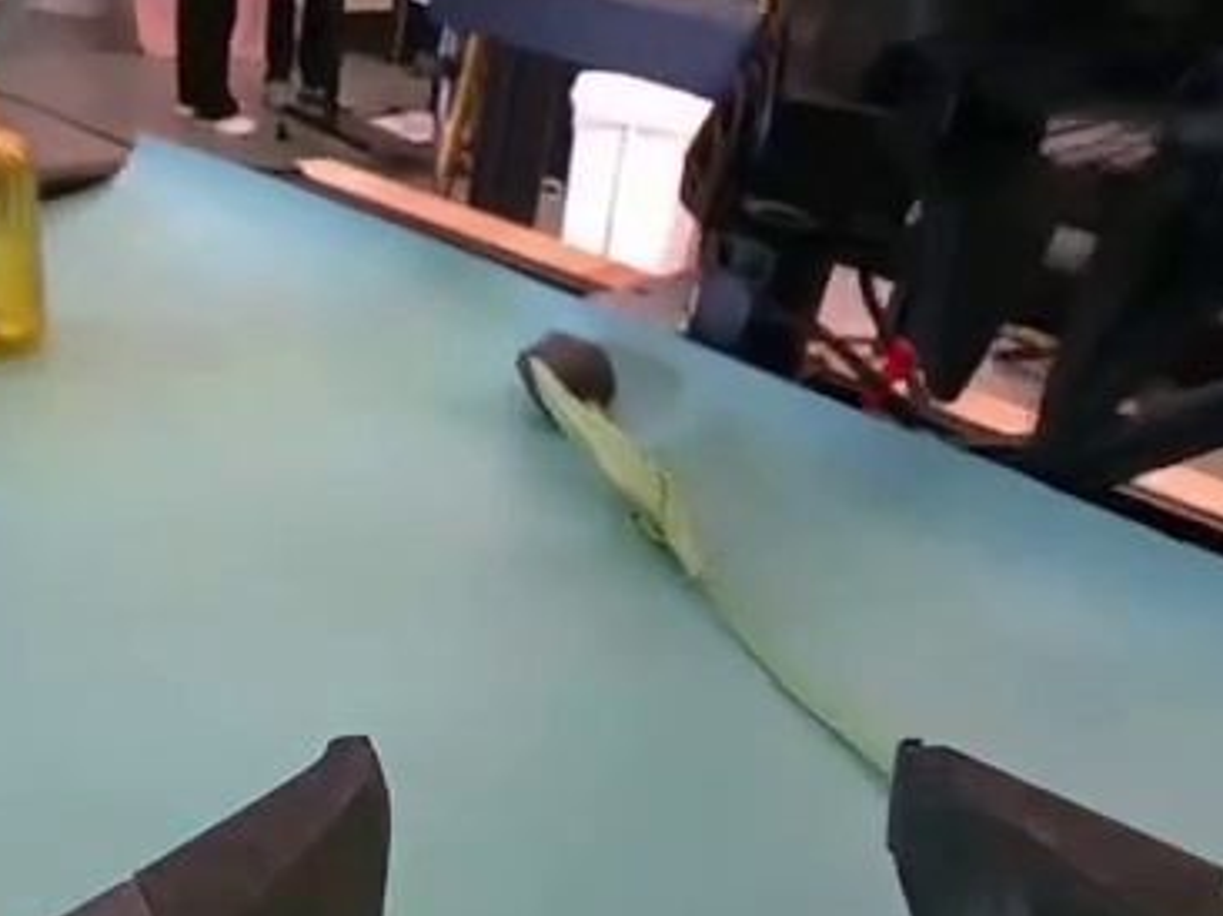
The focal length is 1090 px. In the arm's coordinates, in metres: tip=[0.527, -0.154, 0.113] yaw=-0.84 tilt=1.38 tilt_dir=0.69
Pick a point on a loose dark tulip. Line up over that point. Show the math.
Loose dark tulip: at (576, 372)
Where the gripper would land: below the image
Gap right in the image ≈ 0.016 m
Gap up in the image ≈ 0.337 m
Image right, in the arm's axes = (cos(yaw), sin(yaw)) = (cos(-0.84), sin(-0.84)) = (0.667, -0.745)
Image up, in the arm's axes = (-sin(yaw), cos(yaw)) = (0.745, 0.667)
Move = gap right * image right + gap up * image up = 0.016 * (0.667, -0.745) + 0.337 * (0.745, 0.667) = (0.262, 0.213) m
Target = tip + move = (0.527, -0.154) + (0.262, 0.213) = (0.789, 0.059) m
Distance to move = sqrt(0.262^2 + 0.213^2) = 0.338 m
Lined up before the move (within 0.02 m)? 0.338 >= 0.02, so no
